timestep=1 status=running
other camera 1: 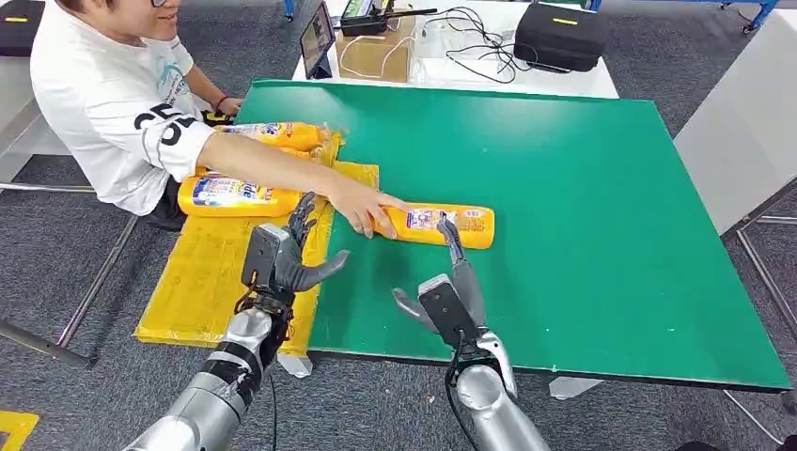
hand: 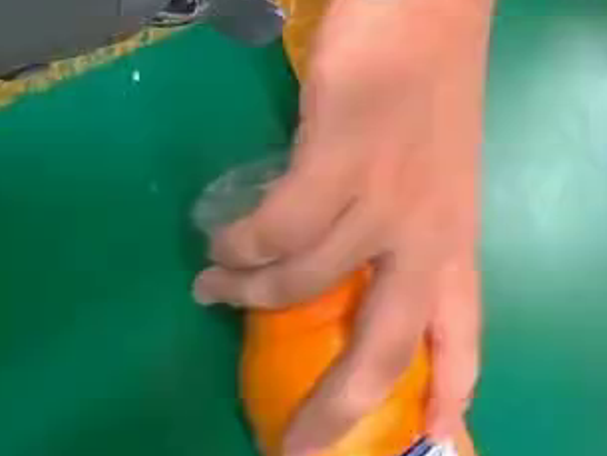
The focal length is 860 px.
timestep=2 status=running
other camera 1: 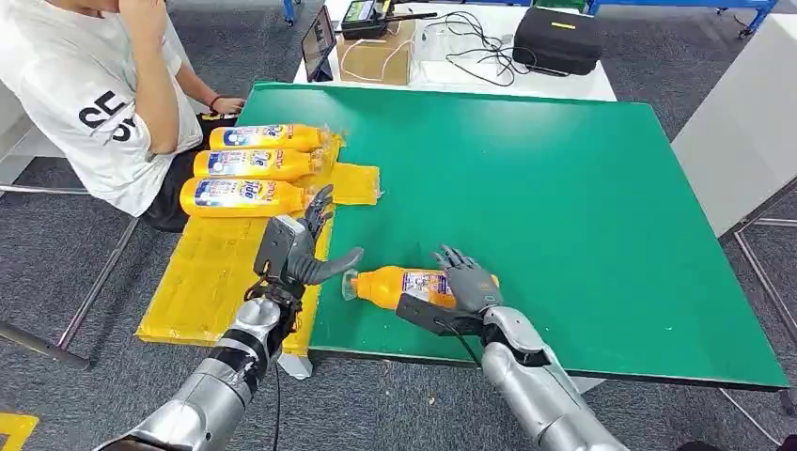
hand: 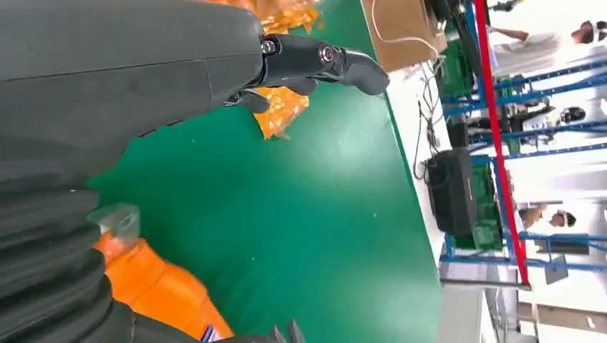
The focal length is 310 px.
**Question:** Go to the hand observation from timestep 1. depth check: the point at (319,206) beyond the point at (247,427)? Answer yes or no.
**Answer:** no

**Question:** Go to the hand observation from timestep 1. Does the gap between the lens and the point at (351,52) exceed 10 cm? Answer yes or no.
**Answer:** yes

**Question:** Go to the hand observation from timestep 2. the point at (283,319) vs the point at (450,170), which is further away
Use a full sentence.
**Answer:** In terms of distance to the camera, between the point at (283,319) and the point at (450,170) the larger belongs to the point at (450,170).

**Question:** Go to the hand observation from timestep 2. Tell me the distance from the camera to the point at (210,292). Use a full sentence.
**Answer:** The point at (210,292) has a depth from the camera of 30.9 cm.

